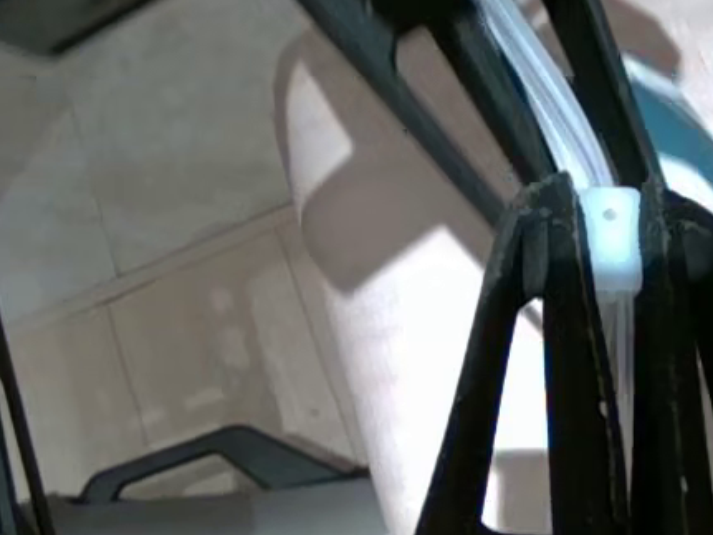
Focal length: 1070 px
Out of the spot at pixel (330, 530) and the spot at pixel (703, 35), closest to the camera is the spot at pixel (703, 35).
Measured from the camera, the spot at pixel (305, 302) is 1164 millimetres away.
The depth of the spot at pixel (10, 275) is 1286 millimetres.
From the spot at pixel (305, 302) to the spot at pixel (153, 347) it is 175 millimetres.
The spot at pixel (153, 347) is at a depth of 1201 millimetres.
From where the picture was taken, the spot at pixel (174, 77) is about 1293 millimetres away.
